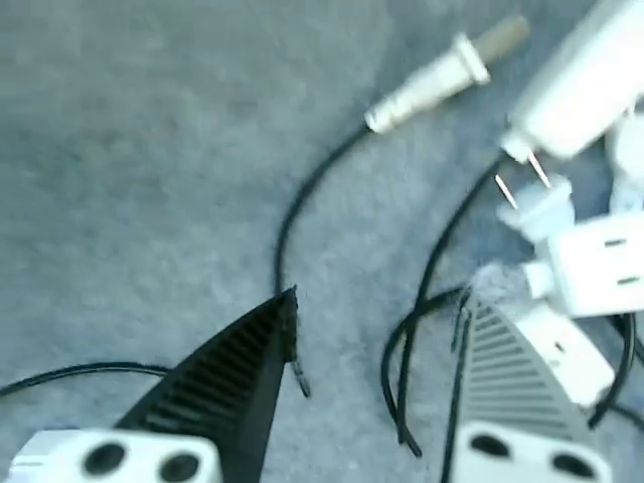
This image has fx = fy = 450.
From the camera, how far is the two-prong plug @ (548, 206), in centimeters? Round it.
~16 cm
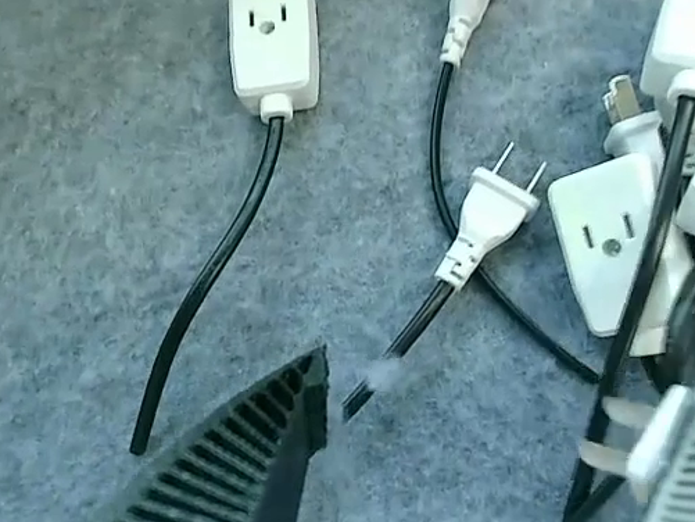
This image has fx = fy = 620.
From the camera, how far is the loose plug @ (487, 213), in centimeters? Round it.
~20 cm
